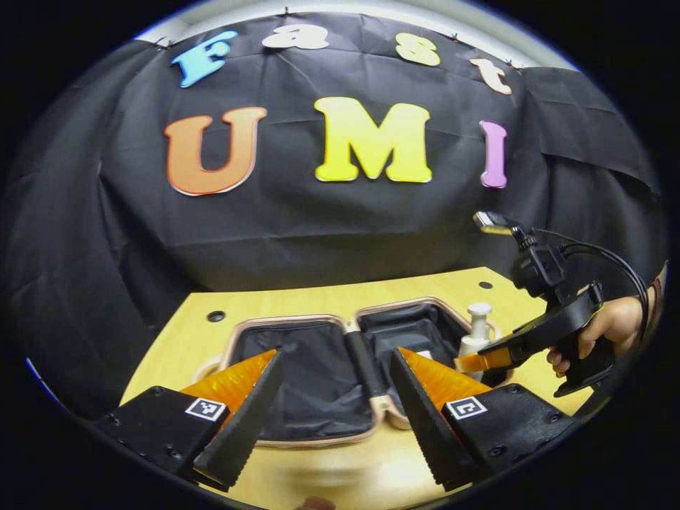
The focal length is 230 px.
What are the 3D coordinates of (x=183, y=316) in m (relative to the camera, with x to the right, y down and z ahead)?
(-0.418, 0.185, 0.480)

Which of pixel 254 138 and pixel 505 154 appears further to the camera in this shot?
pixel 505 154

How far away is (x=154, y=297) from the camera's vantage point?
565 millimetres

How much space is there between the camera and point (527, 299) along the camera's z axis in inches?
21.20

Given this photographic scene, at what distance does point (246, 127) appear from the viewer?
48.6 centimetres

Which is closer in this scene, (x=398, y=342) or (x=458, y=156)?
(x=398, y=342)

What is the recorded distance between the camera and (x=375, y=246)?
2.175ft

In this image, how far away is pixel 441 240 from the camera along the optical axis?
70.2 centimetres

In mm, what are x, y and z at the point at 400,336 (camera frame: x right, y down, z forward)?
(122, 187, 418)

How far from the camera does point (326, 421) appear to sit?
223 millimetres

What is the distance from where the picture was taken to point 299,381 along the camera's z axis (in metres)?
0.29

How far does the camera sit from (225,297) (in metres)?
0.60

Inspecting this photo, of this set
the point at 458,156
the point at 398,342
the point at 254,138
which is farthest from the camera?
the point at 458,156

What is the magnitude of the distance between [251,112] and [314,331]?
64.6 centimetres

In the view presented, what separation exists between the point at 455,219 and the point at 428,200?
0.13 meters

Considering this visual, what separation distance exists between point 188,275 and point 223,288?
128mm

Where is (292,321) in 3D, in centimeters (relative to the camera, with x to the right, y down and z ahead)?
(-9.3, 14.9, 42.1)

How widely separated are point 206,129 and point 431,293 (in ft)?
2.80

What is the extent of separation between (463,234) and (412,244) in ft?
0.70

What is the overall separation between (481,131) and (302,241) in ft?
2.53

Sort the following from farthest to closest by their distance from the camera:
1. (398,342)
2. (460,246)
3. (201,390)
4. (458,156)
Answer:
(460,246) → (458,156) → (398,342) → (201,390)

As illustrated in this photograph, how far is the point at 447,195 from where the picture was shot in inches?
25.29

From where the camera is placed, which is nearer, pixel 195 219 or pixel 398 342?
pixel 398 342
